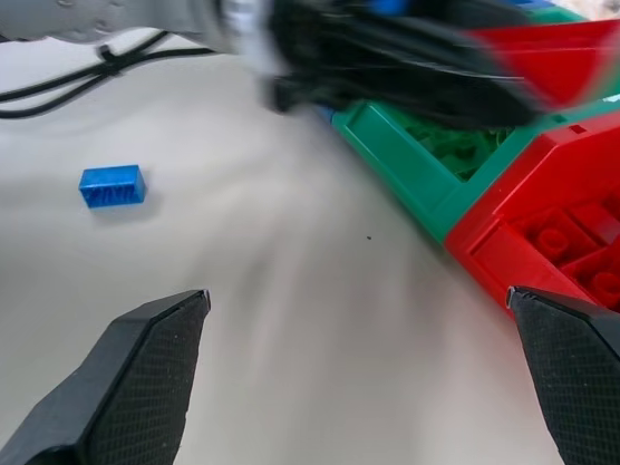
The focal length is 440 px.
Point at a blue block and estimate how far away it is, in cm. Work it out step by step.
Pixel: (106, 186)
Opposite edges: (110, 167), (114, 204)
Size in the image = √((114 − 110)² + (204 − 167)²) = 37 px
Real size ≈ 2.1 cm
Depth = focal length × real size ÷ size in the image = 440 × 2.1 ÷ 37 = 25.0 cm
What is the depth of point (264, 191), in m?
0.289
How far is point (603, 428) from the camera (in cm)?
6.8
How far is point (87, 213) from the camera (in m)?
0.262
